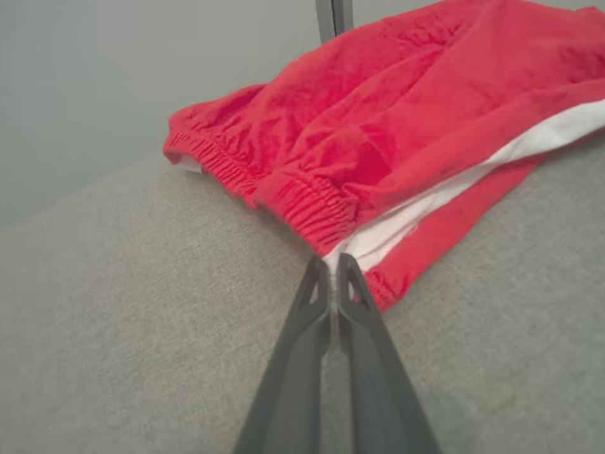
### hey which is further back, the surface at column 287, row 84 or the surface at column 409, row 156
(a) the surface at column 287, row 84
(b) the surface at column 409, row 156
(a)

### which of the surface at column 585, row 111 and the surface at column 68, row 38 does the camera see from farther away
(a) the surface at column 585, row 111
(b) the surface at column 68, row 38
(b)

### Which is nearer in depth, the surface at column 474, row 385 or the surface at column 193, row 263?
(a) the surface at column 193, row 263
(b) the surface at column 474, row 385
(b)

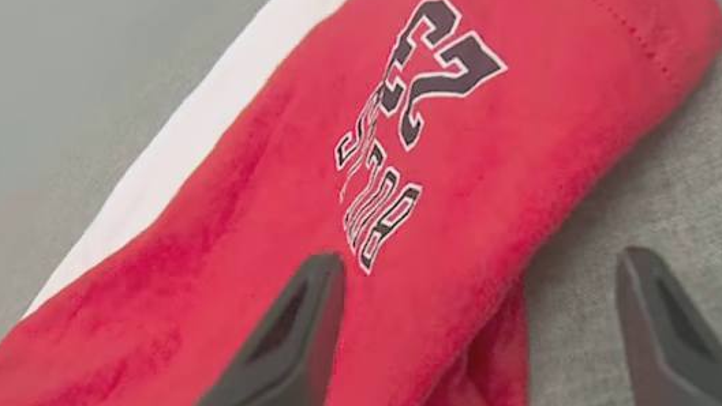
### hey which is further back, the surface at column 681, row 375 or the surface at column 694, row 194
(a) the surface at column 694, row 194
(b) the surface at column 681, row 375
(a)

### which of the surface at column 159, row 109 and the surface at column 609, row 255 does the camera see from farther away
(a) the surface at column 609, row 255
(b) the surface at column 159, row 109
(b)

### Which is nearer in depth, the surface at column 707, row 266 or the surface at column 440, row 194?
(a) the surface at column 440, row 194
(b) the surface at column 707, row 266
(b)

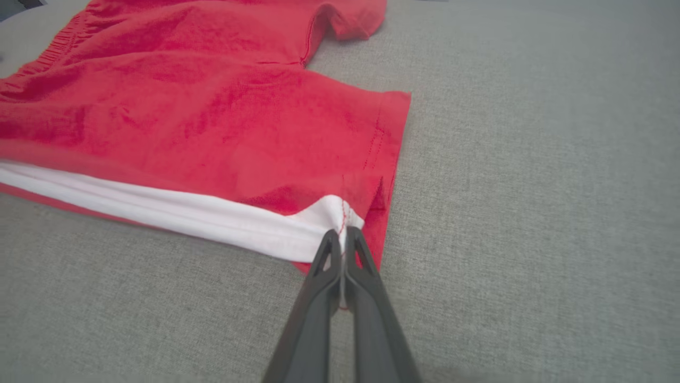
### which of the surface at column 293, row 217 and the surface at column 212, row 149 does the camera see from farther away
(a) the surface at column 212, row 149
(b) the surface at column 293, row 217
(a)

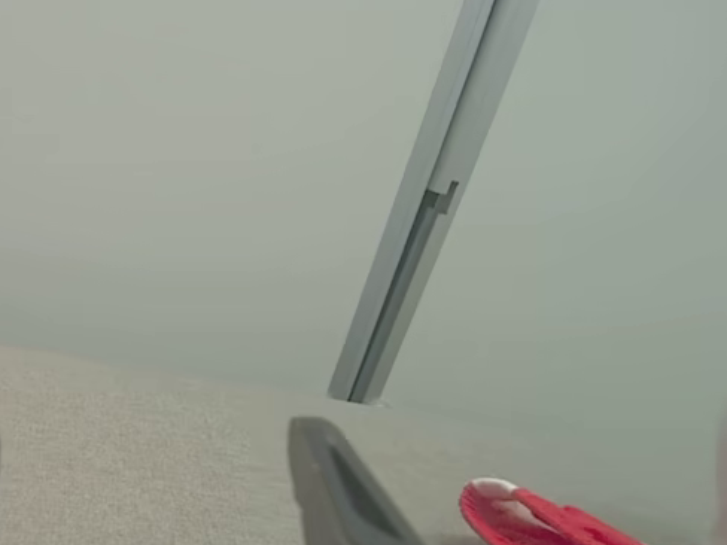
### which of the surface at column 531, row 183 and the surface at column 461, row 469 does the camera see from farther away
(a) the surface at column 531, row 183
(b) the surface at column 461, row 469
(a)

